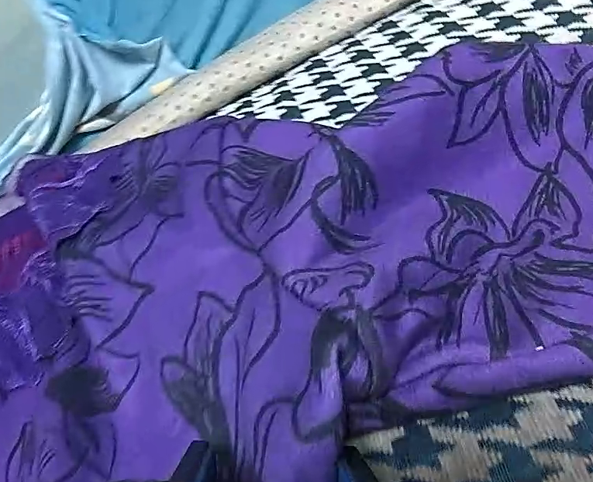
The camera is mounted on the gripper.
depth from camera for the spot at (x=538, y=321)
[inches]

~6.1 inches

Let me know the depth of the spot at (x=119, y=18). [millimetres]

~368 millimetres

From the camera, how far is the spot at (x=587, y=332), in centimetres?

~14.4 centimetres

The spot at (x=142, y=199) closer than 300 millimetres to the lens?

Yep

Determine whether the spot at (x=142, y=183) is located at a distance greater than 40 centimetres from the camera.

Nope

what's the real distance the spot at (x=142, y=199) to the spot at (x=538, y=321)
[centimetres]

~17.6 centimetres

